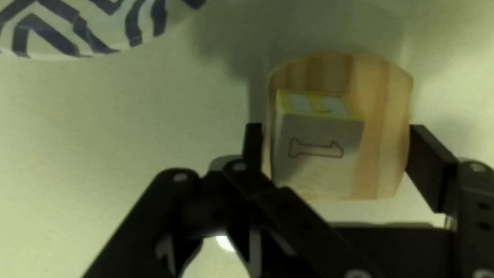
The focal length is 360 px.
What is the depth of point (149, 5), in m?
0.124
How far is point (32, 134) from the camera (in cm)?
17.6
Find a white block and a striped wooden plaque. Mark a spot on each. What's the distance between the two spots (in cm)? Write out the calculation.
White block: at (316, 151), depth ≈ 13.1 cm
Striped wooden plaque: at (382, 126), depth ≈ 15.7 cm
Gap across the image ≈ 3.3 cm
Depth gap = 15.7 - 13.1 = 2.6 cm
Straight-line distance = √(gap across the image² + depth gap²) = √(3.3² + 2.6²) = 4.2 cm
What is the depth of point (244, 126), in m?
0.180
